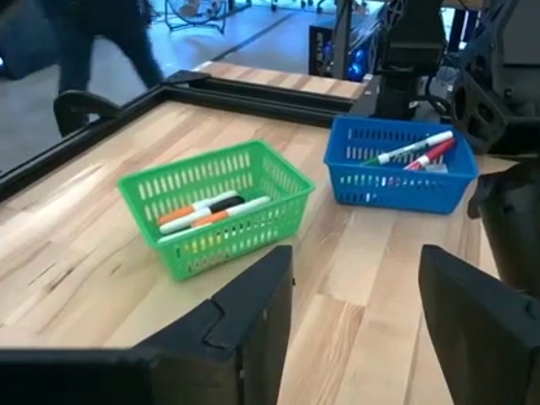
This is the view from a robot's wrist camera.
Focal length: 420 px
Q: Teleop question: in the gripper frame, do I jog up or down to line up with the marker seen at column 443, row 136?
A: Down
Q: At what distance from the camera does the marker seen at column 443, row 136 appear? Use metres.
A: 0.476 m
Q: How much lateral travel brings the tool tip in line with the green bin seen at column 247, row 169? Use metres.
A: Left: 0.091 m
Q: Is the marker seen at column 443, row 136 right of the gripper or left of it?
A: Right
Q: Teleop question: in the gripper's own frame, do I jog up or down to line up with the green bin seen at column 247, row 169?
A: Down
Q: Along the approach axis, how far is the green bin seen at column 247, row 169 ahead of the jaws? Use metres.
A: 0.342 m
